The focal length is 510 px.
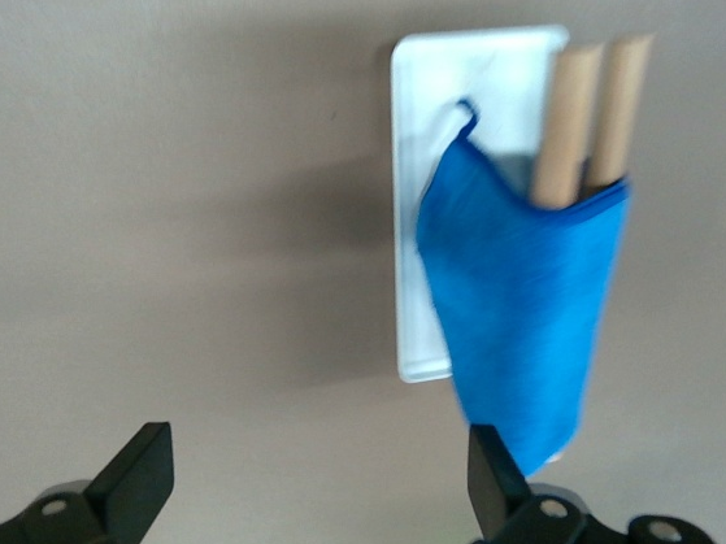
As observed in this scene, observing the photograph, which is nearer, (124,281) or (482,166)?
(482,166)

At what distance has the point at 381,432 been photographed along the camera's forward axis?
1.388ft

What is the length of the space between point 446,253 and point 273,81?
0.144m

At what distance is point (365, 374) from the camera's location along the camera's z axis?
39.6 cm

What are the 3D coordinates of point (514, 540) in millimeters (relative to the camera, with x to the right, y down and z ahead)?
(29, 52, 98)

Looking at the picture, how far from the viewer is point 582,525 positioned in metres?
0.103

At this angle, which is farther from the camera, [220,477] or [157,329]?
[220,477]

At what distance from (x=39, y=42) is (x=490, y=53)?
0.257 metres

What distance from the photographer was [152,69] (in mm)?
282

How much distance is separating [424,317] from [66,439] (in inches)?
11.13

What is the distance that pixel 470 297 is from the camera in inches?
10.59

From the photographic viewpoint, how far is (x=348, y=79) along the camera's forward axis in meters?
0.303

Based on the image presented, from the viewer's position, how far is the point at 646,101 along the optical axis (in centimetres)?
34.4

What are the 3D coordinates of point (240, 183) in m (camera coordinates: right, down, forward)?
(-0.078, -0.056, 0.318)

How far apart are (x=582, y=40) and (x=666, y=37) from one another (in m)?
0.060

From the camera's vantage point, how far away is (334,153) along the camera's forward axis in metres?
0.321

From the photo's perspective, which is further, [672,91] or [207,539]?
[207,539]

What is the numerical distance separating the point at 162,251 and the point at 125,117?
0.086 meters

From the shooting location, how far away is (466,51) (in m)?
0.304

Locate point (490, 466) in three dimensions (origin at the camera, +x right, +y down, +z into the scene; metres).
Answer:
(0.032, 0.049, 0.127)

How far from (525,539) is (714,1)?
0.375 meters

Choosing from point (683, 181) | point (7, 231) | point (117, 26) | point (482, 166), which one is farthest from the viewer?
point (683, 181)

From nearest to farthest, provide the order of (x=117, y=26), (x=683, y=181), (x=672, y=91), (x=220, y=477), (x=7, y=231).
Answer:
1. (x=117, y=26)
2. (x=7, y=231)
3. (x=672, y=91)
4. (x=683, y=181)
5. (x=220, y=477)
